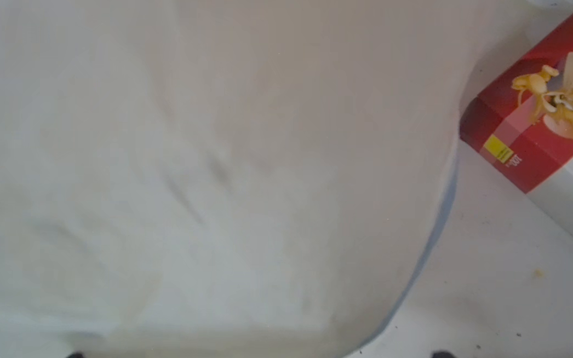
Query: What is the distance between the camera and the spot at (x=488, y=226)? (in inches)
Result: 9.5 inches.
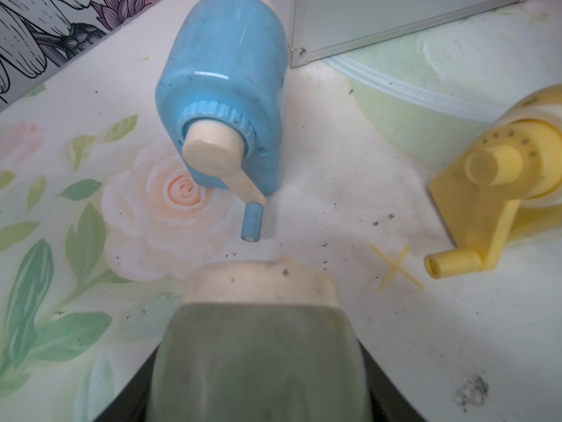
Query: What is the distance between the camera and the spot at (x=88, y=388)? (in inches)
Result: 4.6 inches.
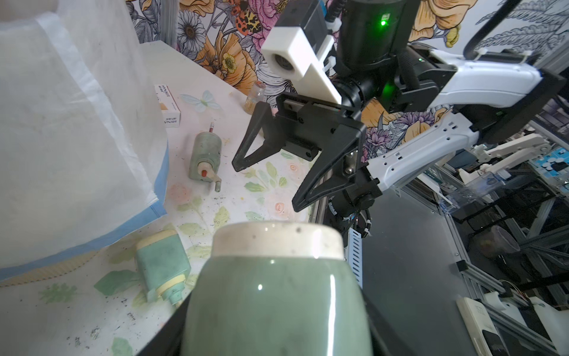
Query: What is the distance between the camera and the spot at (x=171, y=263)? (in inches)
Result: 10.4 inches.
